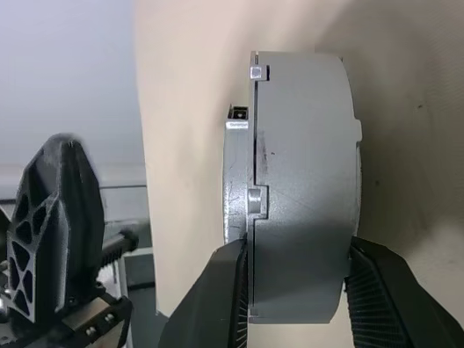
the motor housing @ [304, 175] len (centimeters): 7.8
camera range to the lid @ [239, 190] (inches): 3.6
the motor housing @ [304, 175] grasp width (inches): 1.4
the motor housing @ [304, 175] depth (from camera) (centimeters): 8.2
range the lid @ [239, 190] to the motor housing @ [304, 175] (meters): 0.019
